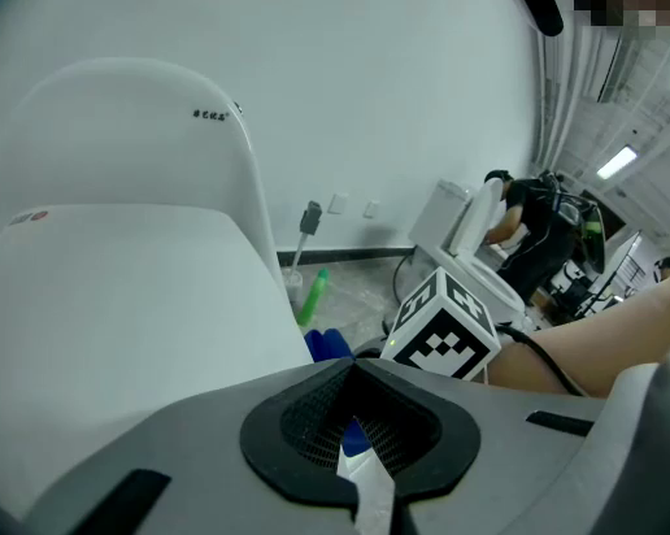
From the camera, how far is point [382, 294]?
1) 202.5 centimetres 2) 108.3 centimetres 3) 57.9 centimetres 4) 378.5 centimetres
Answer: 2) 108.3 centimetres
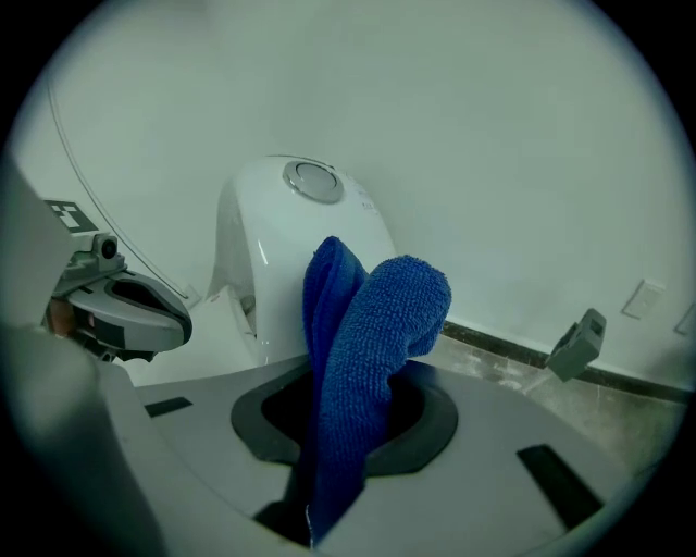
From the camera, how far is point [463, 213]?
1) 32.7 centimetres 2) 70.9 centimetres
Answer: 1) 32.7 centimetres
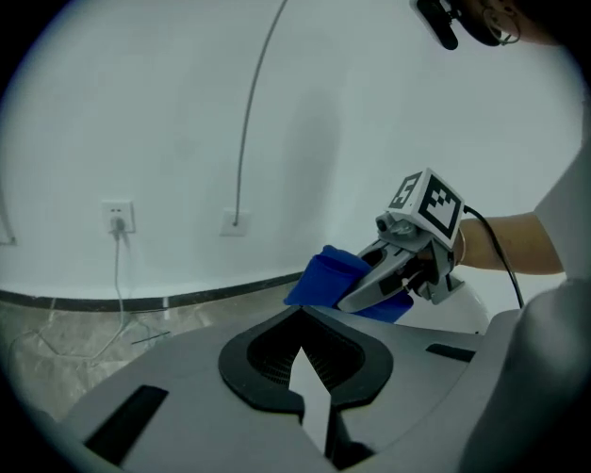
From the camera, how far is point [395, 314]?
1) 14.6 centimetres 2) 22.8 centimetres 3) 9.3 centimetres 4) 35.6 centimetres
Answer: 1) 14.6 centimetres
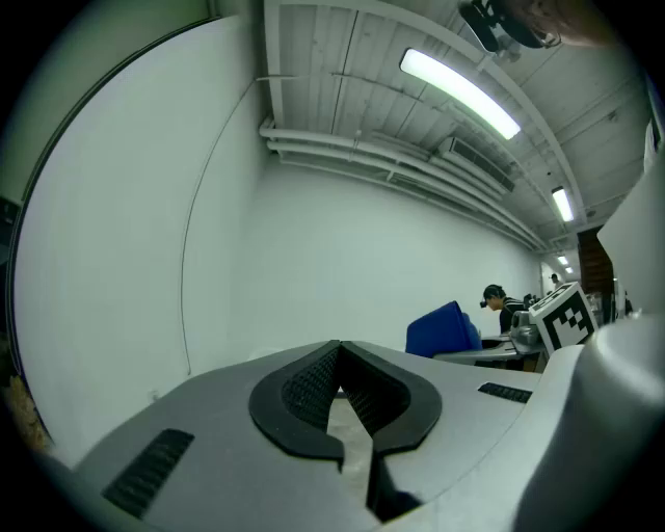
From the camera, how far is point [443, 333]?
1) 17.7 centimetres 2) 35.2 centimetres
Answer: 1) 17.7 centimetres
